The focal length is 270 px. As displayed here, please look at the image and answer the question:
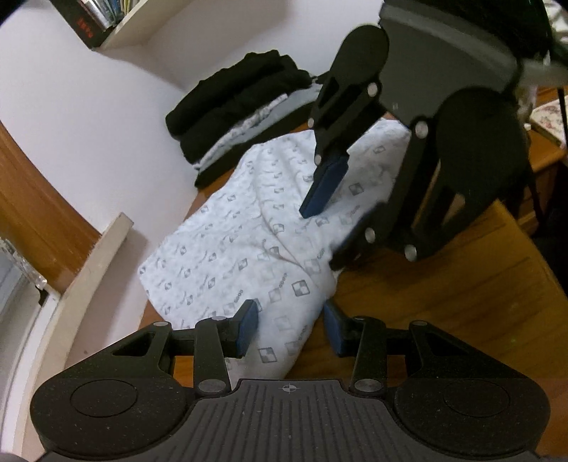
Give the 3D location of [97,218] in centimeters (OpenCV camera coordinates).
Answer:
(-29.6, -3.7, 33.1)

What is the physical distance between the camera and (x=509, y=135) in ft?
0.226

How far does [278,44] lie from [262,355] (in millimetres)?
801

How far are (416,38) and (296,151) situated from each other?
211mm

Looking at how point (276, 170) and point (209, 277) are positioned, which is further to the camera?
point (276, 170)

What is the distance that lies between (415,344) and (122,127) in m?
0.588

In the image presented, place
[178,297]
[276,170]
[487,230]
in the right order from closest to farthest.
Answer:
[487,230] → [178,297] → [276,170]

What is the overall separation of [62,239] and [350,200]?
1.155 ft

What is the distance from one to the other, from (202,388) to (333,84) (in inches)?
7.09

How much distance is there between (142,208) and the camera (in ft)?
1.394

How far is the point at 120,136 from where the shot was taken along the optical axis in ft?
1.387

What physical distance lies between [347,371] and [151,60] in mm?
894

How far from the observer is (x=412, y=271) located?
16.0cm

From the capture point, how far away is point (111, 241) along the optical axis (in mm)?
309

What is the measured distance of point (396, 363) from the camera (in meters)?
0.128

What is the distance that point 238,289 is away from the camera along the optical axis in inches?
7.53

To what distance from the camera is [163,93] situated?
597 millimetres

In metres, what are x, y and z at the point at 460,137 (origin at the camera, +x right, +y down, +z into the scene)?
(0.071, -0.045, 0.091)

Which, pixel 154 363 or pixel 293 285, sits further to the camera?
pixel 293 285

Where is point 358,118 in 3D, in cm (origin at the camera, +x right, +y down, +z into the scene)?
(4.0, -7.3, 14.4)

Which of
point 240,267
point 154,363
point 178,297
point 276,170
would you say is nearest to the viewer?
point 154,363

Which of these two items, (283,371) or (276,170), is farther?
(276,170)

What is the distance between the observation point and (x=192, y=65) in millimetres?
656
